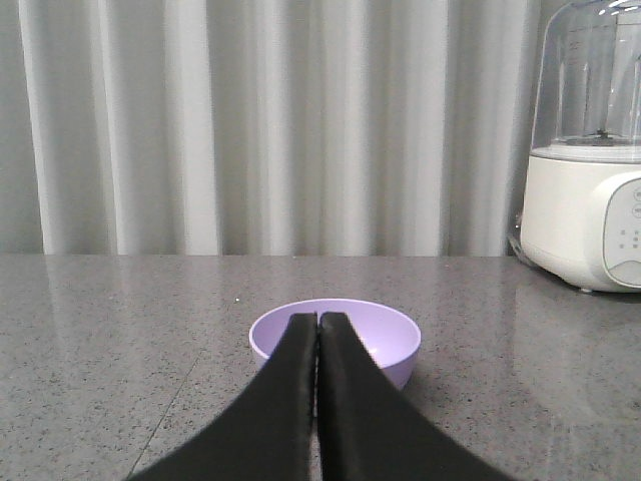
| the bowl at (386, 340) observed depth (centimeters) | 42.6 |
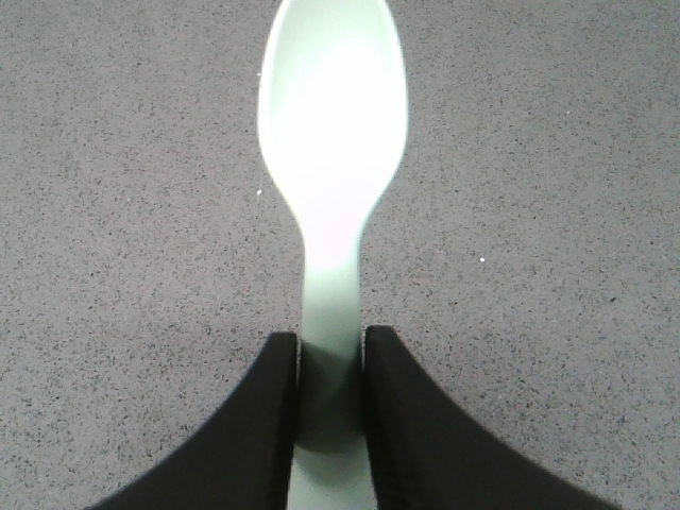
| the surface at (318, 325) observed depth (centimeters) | 11.4 |
